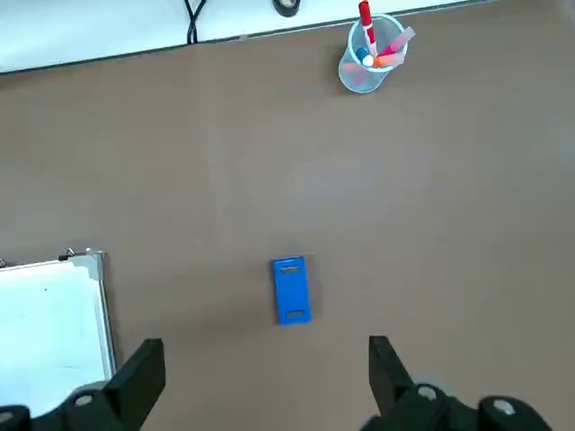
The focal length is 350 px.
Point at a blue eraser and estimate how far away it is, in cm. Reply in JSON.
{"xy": [290, 277], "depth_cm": 57.0}
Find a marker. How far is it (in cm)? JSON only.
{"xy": [366, 27], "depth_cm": 51.4}
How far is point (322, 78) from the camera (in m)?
0.611
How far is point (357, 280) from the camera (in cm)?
60.6
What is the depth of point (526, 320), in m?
0.611
